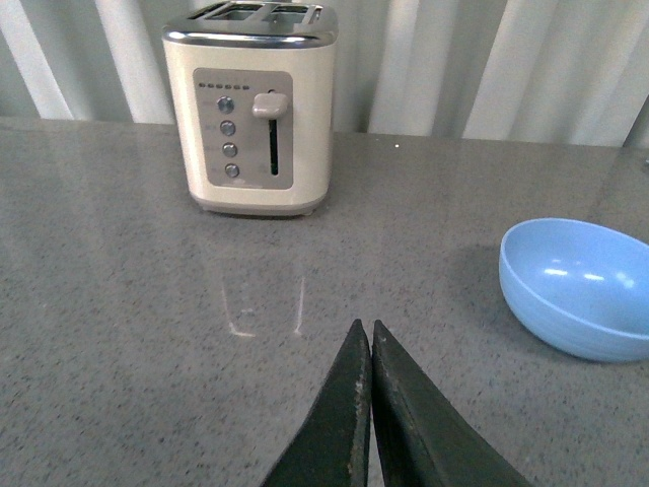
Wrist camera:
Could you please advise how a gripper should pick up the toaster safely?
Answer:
Please make sure it is unplugged and cool, then grip it firmly by both sides of its body, avoiding the lever.
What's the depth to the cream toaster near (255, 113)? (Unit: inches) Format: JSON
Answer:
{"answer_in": 12.8}
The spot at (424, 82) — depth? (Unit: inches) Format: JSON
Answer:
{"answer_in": 24.0}
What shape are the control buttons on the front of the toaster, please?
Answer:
Small and round.
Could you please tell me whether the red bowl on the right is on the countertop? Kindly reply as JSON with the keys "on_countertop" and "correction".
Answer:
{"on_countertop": true, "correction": "The bowl on the right is light blue, not red."}
